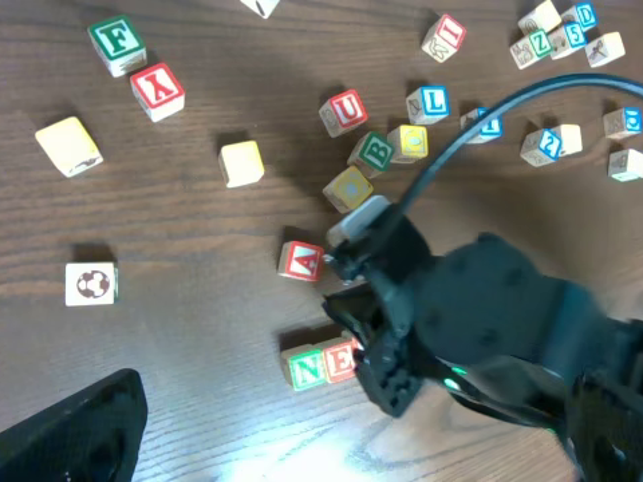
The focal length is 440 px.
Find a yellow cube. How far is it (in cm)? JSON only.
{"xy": [240, 162], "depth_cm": 36.2}
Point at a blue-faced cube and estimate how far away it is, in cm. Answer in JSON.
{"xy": [622, 122], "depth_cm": 55.1}
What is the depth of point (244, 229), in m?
0.390
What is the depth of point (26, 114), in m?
0.334
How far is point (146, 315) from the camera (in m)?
0.355
